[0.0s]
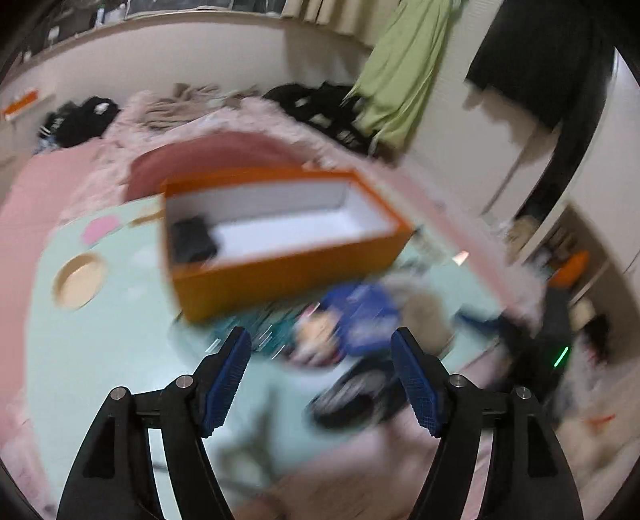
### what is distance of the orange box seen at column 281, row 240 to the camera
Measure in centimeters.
28.4 cm

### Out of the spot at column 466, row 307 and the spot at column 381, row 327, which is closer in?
the spot at column 381, row 327

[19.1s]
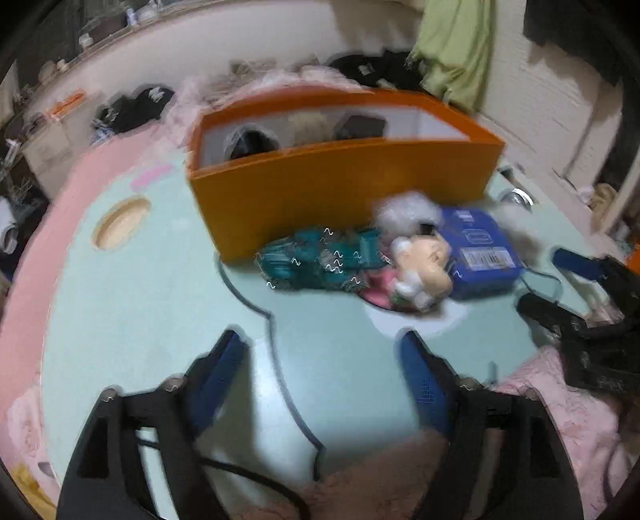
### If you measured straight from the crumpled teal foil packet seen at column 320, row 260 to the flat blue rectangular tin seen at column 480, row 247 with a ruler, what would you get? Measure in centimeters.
10.2 cm

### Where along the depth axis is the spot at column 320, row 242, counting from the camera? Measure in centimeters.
13.1 cm

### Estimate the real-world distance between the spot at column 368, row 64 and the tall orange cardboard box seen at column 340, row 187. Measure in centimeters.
132.9 cm

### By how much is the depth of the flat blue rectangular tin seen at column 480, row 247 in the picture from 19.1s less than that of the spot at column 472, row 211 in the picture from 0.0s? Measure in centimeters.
71.9 cm

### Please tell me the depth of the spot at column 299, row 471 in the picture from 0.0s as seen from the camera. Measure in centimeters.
12.7 cm

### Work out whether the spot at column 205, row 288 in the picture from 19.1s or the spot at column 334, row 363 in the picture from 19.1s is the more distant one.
the spot at column 205, row 288 in the picture from 19.1s

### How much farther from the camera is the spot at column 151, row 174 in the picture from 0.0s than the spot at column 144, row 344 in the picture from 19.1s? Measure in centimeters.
18.5 cm

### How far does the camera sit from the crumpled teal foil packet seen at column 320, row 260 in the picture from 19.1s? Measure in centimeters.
12.9 cm

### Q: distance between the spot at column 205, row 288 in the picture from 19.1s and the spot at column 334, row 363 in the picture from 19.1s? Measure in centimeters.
8.8 cm

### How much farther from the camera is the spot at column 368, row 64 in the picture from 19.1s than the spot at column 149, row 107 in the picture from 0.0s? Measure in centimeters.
26.5 cm

